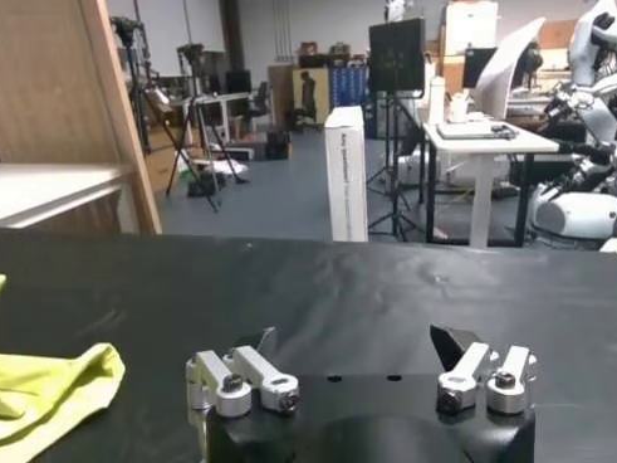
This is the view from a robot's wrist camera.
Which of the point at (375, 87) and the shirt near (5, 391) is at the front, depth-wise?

It's the shirt near (5, 391).

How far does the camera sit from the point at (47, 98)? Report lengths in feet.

Around 5.2 feet.

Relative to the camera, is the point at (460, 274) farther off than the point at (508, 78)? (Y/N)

N

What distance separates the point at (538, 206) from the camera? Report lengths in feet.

It's roughly 8.2 feet from the lens.

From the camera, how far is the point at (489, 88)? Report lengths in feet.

Around 7.6 feet.

